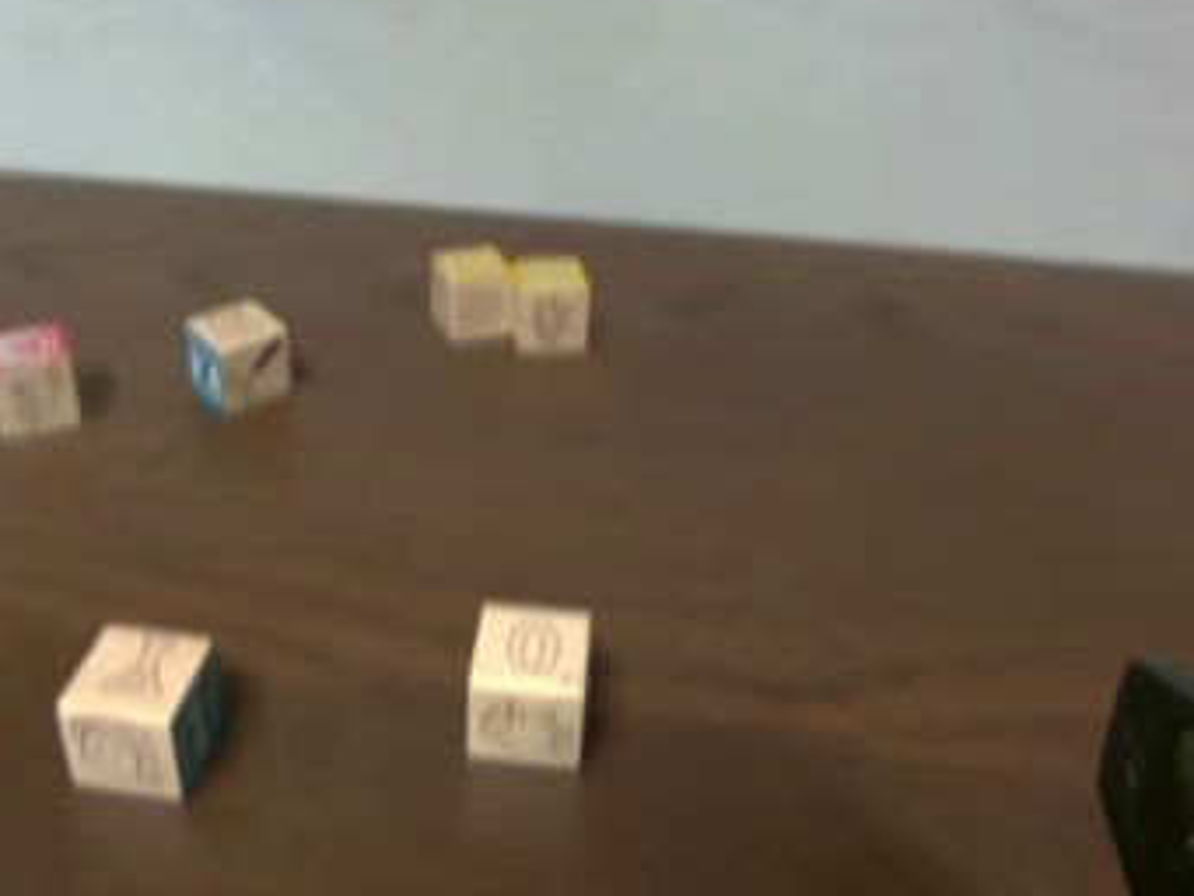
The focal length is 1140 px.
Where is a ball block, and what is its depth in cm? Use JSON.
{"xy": [145, 698], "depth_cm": 27.9}
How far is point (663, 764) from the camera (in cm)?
30.3
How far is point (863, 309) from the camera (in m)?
0.532
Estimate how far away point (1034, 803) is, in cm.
29.5
